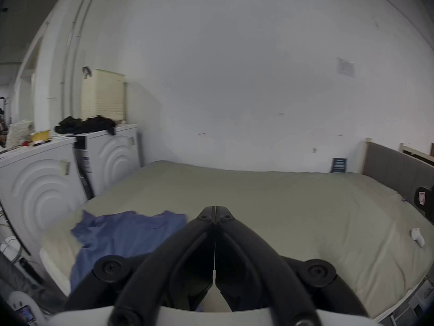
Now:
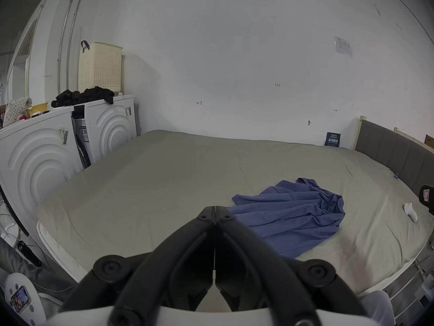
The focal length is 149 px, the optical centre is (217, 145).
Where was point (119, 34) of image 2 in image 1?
[122, 60]
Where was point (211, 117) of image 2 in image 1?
[215, 149]
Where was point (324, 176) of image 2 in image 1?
[330, 210]
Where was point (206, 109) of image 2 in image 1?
[210, 140]
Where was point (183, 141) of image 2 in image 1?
[187, 174]
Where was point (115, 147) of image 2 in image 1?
[118, 177]
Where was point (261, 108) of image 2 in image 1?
[265, 138]
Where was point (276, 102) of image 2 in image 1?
[281, 132]
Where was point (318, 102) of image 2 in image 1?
[323, 128]
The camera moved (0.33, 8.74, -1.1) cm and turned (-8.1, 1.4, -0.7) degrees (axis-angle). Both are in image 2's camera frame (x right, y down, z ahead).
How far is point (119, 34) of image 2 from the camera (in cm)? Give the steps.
In image 1: (122, 60)
Lens distortion: too large to triangulate
Depth ≈ 106.4 cm
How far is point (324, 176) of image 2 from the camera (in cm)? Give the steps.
In image 1: (330, 210)
Lens distortion: too large to triangulate
Depth ≈ 64.6 cm
